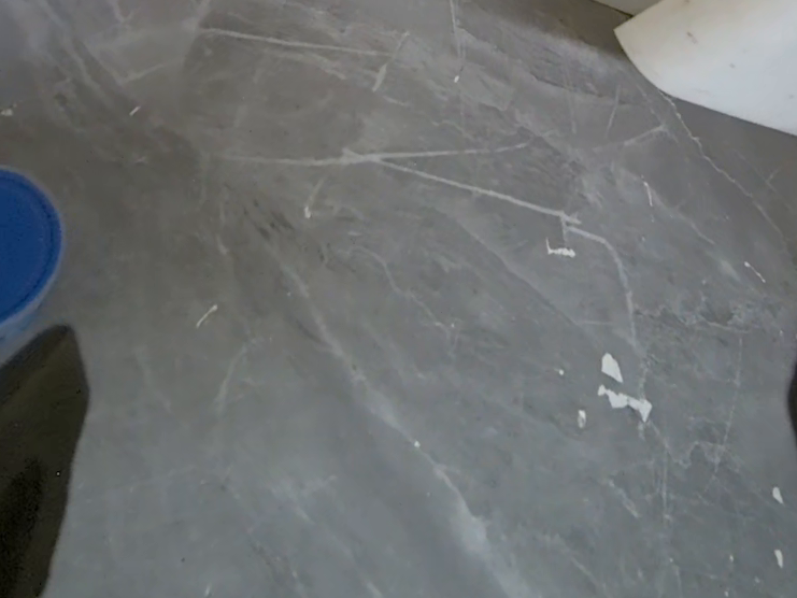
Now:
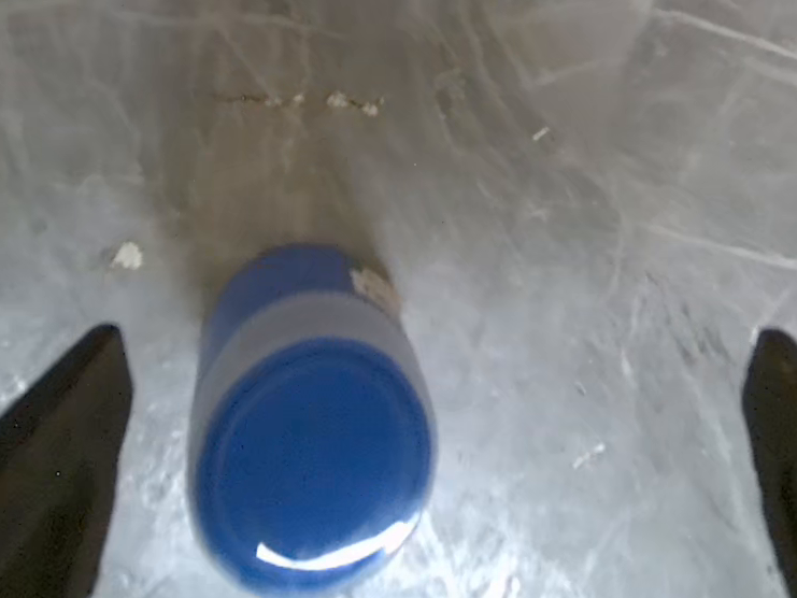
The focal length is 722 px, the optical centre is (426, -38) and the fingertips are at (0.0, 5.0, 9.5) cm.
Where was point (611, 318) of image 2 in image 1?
[205, 218]
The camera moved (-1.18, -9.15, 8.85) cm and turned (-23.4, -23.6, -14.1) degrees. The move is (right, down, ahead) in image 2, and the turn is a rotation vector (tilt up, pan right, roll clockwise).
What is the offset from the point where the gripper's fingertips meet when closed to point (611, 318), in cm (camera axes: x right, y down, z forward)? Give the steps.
In image 1: (205, 218)
Lens distortion: small
Corrected for the turn = (205, 218) rotated by (23.4, 23.6, 14.1) degrees = (498, -112)
Parallax in y = -112 - 318 = -430 px
Pixels from centre = -112 - (-38) = -74 px
Depth = (focal length * move down - pixels from centre * move ahead) / parallax = (722 * (-9.15) - (-74) * 8.85) / (-430) = (-6606.3 - (-654.9)) / (-430) = -5951.4 / (-430) = 13.8 cm
Right of the camera ≈ 3.6 cm
Down from the camera ≈ 6.4 cm
From the fingertips = (right, down, depth) - fingertips = (3.6, 6.4, 13.8) - (0.0, 5.0, 9.5) = (3.6, 1.4, 4.3) cm
If I closed now, would that point be between the fingertips? no
